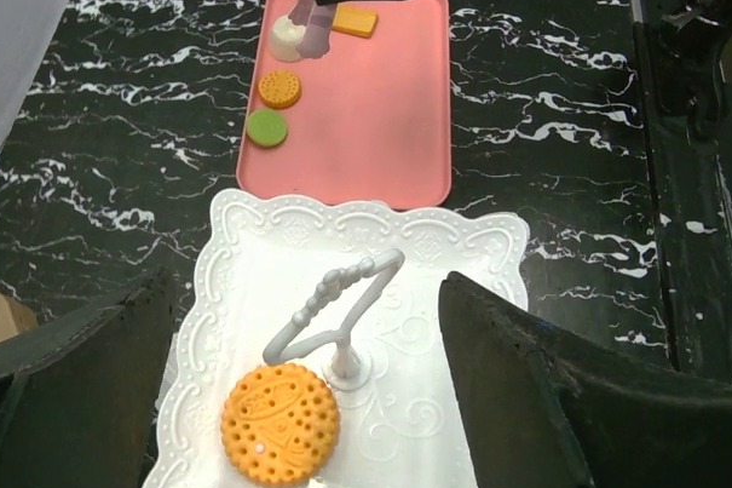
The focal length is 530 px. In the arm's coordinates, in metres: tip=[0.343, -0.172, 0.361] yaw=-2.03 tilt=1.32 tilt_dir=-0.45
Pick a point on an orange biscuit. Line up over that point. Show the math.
Orange biscuit: at (282, 415)
Spot straight below the gripper: (315, 339)
Offset right in the picture ≈ -0.013 m
Offset up in the picture ≈ -0.030 m
Picture right, in the arm's axes = (cos(yaw), sin(yaw)) = (cos(-2.03), sin(-2.03)) = (-0.443, -0.896)
Picture up, in the arm's axes = (-sin(yaw), cos(yaw)) = (0.896, -0.443)
Move = offset right * picture right + offset up * picture up = -0.013 * (-0.443, -0.896) + (-0.030) * (0.896, -0.443) = (-0.021, 0.025) m
Goal = tip + move = (0.343, -0.172) + (-0.021, 0.025) = (0.322, -0.147) m
Length of the move = sqrt((-0.021)^2 + 0.025^2) = 0.033 m
Already lined up (within 0.02 m)? 0.033 >= 0.02, so no
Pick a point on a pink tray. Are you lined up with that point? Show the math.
Pink tray: at (363, 151)
Spot straight below the gripper: (315, 339)
Offset right in the picture ≈ 0.041 m
Offset up in the picture ≈ 0.255 m
Picture right, in the arm's axes = (cos(yaw), sin(yaw)) = (cos(-2.03), sin(-2.03)) = (-0.443, -0.896)
Picture up, in the arm's axes = (-sin(yaw), cos(yaw)) = (0.896, -0.443)
Move = offset right * picture right + offset up * picture up = 0.041 * (-0.443, -0.896) + 0.255 * (0.896, -0.443) = (0.210, -0.150) m
Goal = tip + move = (0.343, -0.172) + (0.210, -0.150) = (0.553, -0.322) m
Length of the move = sqrt(0.210^2 + (-0.150)^2) = 0.258 m
Lined up (within 0.02 m)? 0.258 >= 0.02, so no
